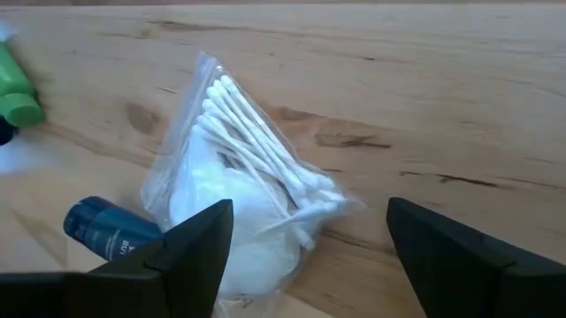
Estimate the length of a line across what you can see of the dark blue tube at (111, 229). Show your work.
True size ≈ 2.9 cm
Edge pixels: (99, 255), (122, 208)
Size in the image = sqrt((122 - 99)^2 + (255 - 208)^2) = 52 px
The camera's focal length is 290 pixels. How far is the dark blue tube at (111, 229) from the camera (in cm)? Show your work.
Distance from the camera = focal length * true size / size in the image = 290 * 2.9 / 52 = 16.2 cm
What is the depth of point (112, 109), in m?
0.20
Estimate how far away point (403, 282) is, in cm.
11.8
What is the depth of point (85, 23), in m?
0.20
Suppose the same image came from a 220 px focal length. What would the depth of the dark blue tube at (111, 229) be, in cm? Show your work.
Distance from the camera = focal length * true size / size in the image = 220 * 2.9 / 52 = 12.3 cm
